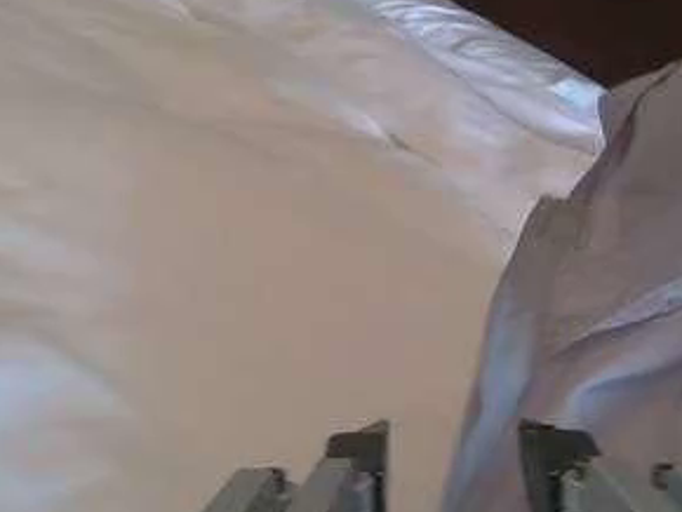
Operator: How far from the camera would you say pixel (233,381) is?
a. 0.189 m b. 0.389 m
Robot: b. 0.389 m
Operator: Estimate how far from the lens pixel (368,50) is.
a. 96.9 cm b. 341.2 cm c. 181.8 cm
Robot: a. 96.9 cm
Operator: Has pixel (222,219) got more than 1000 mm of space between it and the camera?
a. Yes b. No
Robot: b. No
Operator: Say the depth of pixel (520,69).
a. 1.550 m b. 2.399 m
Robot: a. 1.550 m
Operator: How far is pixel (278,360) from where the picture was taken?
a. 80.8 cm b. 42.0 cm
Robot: b. 42.0 cm
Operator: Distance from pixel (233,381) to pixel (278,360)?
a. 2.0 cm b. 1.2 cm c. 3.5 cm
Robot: c. 3.5 cm
